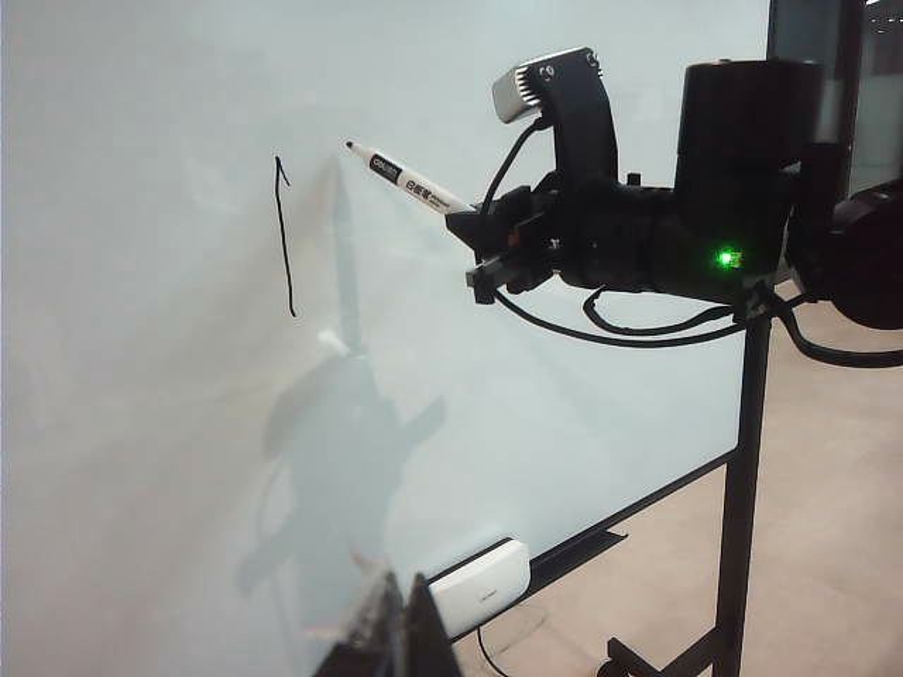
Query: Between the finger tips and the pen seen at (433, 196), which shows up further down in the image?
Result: The finger tips.
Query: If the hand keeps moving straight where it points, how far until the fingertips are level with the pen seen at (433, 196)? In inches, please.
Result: About 15.0 inches.
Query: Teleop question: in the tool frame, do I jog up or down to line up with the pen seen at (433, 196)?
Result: Down.
